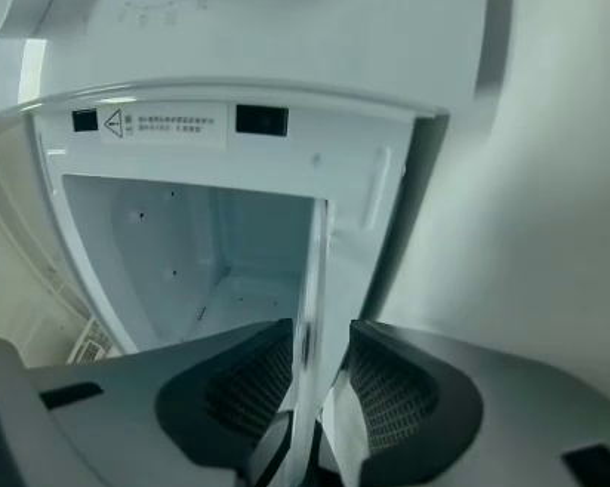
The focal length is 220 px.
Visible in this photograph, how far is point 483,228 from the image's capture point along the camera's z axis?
0.225 ft

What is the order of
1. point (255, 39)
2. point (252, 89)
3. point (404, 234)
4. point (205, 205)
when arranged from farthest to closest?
point (205, 205), point (404, 234), point (252, 89), point (255, 39)

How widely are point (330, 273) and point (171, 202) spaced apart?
9.82 inches

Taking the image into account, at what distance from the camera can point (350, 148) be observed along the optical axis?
87mm

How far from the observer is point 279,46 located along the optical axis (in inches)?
1.77

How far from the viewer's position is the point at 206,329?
0.338 meters

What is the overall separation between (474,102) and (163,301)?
0.351 m

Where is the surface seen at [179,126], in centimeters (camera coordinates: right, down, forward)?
(-5.6, -5.0, 8.4)

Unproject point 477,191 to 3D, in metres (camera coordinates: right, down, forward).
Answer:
(0.066, -0.019, 0.071)

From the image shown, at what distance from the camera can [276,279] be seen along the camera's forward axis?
449 millimetres

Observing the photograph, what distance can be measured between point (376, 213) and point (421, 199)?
0.102 feet

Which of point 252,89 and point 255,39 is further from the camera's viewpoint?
point 252,89

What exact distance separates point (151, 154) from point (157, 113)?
2.0 cm

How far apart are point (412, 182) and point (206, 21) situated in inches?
4.72

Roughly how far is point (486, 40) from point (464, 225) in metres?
0.077

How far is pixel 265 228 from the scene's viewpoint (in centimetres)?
39.9

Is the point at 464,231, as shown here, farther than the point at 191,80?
Yes

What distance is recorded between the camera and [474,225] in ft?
0.240

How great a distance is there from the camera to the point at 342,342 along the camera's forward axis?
6.43 inches

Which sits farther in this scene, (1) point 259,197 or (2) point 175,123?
(1) point 259,197

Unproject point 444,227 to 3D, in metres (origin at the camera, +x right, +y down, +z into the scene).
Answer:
(0.064, -0.006, 0.092)

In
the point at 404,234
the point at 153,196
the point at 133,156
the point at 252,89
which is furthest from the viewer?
the point at 153,196

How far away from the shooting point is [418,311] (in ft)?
0.365
